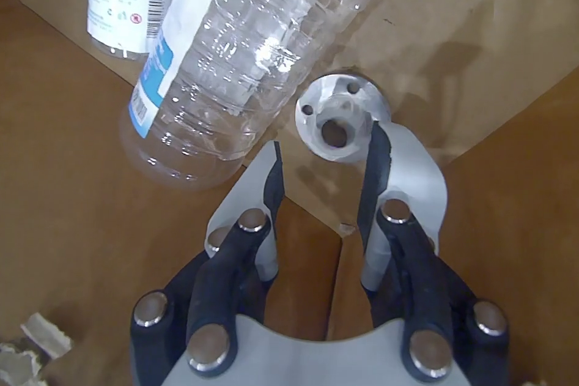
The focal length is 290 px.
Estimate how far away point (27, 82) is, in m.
0.153
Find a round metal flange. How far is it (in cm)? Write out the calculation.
Pixel: (339, 109)
Endpoints: (315, 153), (365, 78)
Apparent span = sqrt((365 - 315)**2 + (153 - 78)**2) = 90 px
Physical span ~ 5.2 cm
Distance = focal length * physical span / apparent span = 290 * 5.2 / 90 = 16.8 cm
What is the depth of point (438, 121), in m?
0.167
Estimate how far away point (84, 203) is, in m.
0.137
